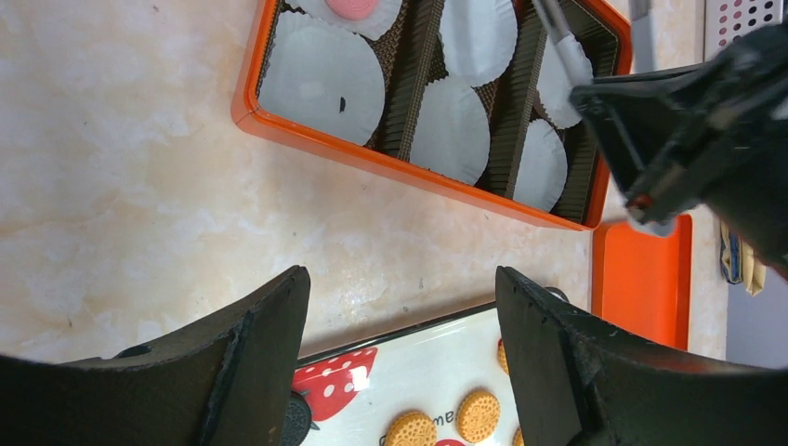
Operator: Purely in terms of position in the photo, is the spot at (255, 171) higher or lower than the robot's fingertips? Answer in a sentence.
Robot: The spot at (255, 171) is higher in the photo.
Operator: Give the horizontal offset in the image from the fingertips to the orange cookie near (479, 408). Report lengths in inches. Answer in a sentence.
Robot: The lateral move that lines the hand up with the orange cookie near (479, 408) is 2.9 in to the right.
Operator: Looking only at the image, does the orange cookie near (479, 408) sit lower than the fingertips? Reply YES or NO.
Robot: YES.
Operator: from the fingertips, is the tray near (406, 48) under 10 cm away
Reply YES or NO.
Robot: NO
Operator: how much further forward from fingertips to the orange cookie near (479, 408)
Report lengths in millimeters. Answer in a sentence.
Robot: The axial distance from the jaws to the orange cookie near (479, 408) is 28 mm.
